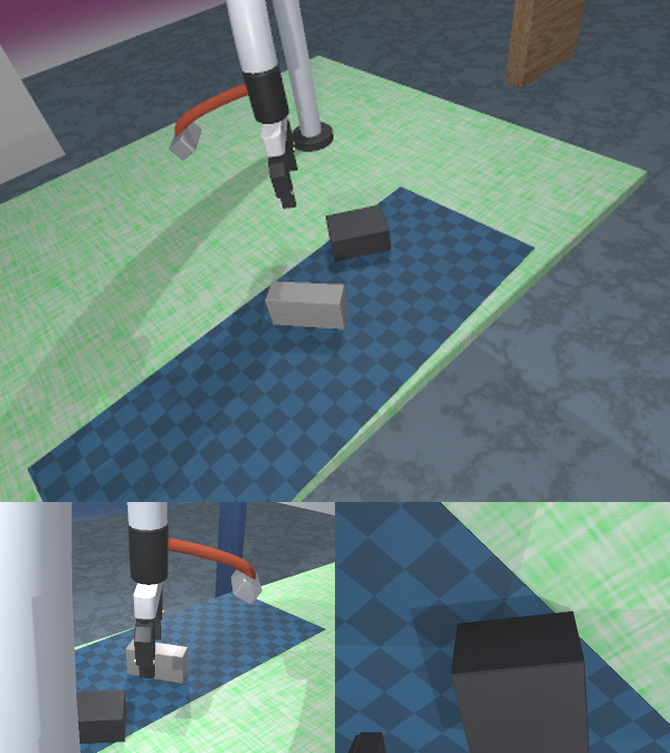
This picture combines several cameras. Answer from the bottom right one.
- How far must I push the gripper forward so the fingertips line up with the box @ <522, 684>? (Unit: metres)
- About 0.087 metres along the axis.
